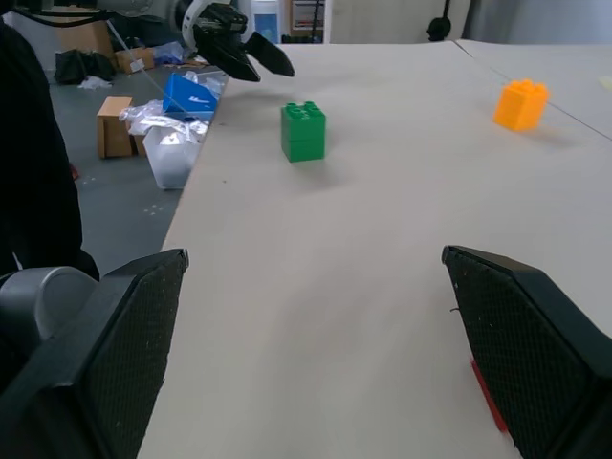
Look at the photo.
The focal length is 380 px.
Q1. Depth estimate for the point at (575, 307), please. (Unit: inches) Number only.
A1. 2.6

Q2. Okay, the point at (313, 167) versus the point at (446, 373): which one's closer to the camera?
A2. point at (446, 373)

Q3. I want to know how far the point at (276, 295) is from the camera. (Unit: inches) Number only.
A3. 8.2

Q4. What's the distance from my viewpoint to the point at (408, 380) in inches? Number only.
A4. 6.6

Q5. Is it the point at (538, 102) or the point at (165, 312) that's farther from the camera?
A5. point at (538, 102)

